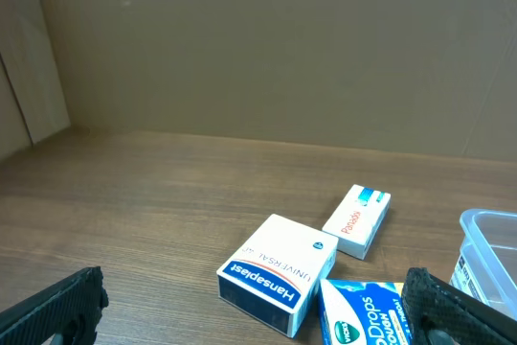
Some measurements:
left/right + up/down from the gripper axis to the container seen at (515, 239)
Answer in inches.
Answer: You'd move 8.8 inches to the right and 3.7 inches down.
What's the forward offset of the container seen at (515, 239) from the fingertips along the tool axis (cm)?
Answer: Roughly 14.2 centimeters ahead of the tips.
